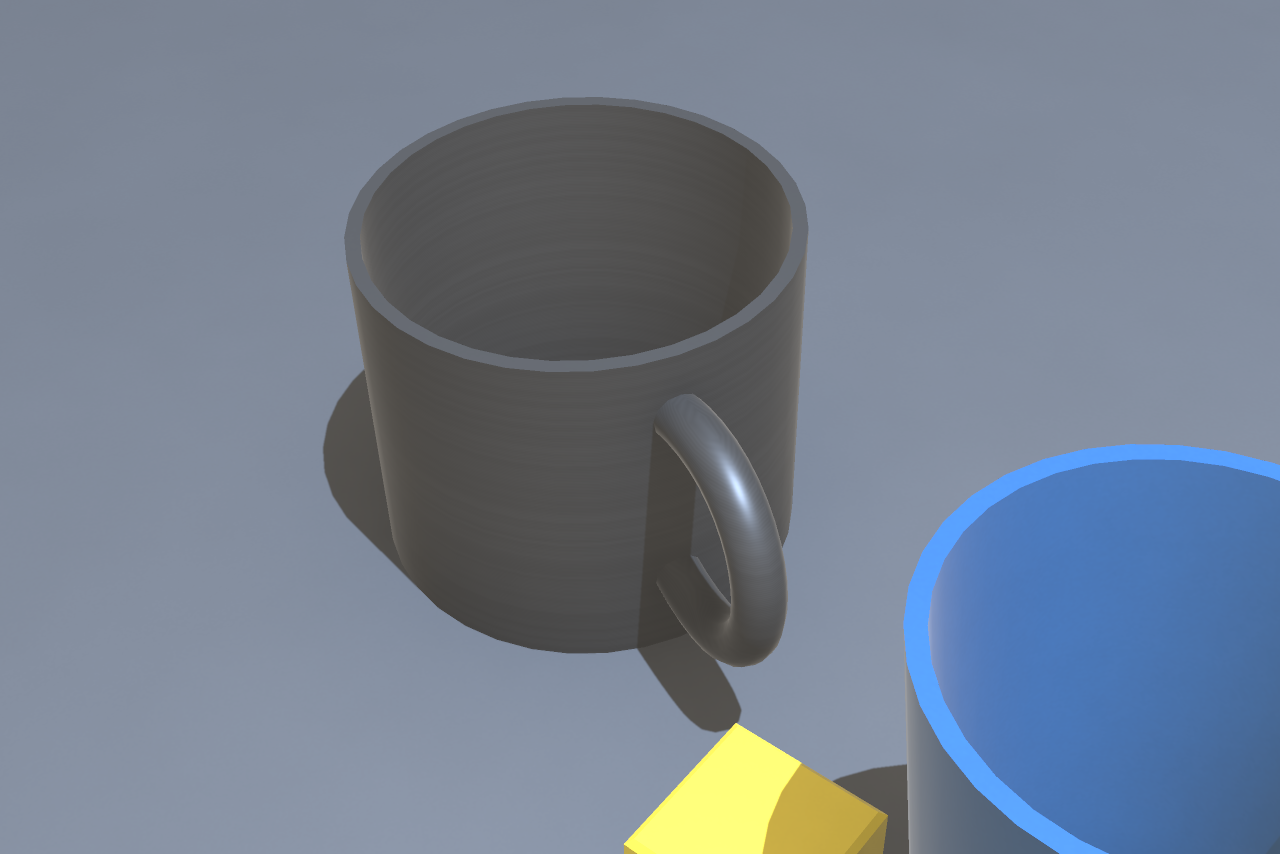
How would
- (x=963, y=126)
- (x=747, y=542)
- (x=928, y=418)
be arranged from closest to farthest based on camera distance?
(x=747, y=542) < (x=928, y=418) < (x=963, y=126)

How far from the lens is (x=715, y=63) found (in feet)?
1.70

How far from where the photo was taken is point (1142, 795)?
271 mm

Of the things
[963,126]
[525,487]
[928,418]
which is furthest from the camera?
[963,126]

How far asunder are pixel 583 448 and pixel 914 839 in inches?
4.19

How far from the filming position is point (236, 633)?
1.163 ft

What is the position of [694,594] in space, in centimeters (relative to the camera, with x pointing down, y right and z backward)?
(3.2, 1.0, -33.0)

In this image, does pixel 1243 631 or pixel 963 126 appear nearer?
pixel 1243 631

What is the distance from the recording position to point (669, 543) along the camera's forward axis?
33.2 centimetres

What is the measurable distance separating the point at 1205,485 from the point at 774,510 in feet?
0.42

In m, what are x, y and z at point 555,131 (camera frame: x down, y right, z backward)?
(-0.063, -0.018, -0.365)

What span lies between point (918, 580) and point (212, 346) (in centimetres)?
25.2

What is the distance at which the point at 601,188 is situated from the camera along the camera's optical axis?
0.38m

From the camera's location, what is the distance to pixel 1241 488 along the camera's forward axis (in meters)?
0.23

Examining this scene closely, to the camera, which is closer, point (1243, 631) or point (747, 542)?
point (1243, 631)

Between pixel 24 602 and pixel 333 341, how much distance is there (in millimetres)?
101

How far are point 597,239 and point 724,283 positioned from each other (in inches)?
1.22

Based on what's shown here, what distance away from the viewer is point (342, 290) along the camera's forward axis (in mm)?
439

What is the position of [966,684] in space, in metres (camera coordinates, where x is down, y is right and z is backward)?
(0.037, 0.046, -0.244)

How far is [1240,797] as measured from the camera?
26.0 cm

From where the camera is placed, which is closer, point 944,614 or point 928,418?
point 944,614

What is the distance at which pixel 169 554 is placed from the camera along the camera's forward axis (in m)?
0.37

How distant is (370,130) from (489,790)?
0.766 feet
